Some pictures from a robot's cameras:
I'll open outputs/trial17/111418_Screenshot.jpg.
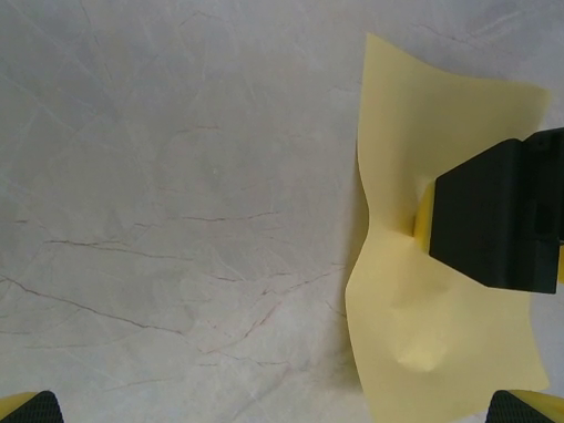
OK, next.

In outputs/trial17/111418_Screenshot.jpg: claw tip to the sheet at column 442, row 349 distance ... 0.188m
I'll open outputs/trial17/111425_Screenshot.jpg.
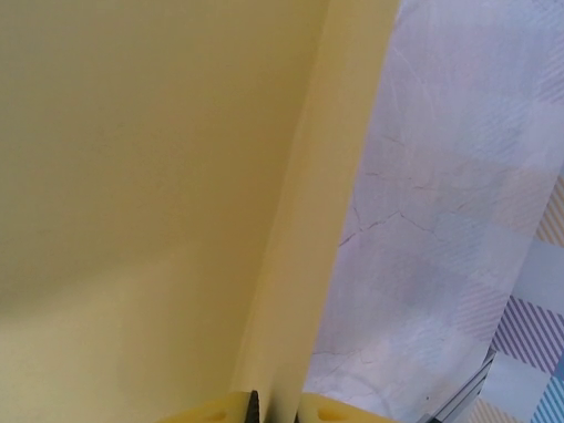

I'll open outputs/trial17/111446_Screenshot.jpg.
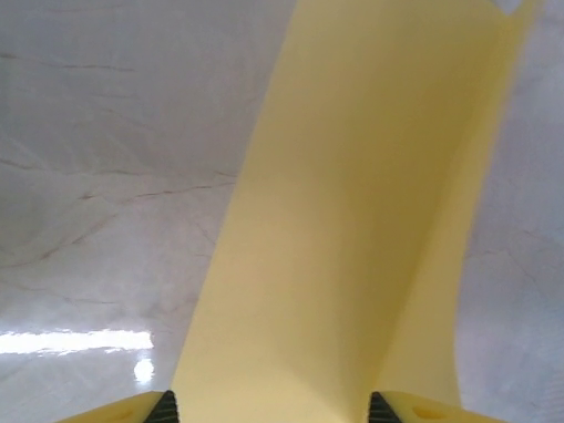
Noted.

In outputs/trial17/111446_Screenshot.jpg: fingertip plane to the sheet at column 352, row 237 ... 0.094m
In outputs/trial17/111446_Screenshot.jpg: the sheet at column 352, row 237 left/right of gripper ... right
